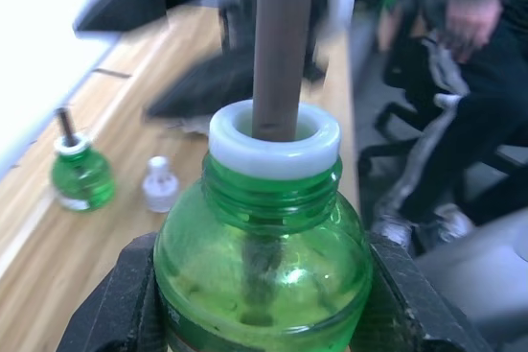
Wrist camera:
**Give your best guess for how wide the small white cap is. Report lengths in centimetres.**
2.7 centimeters.

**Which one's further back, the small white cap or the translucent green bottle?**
The small white cap.

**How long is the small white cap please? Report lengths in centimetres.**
4.3 centimeters.

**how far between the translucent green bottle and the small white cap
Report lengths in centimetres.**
21.8 centimeters.

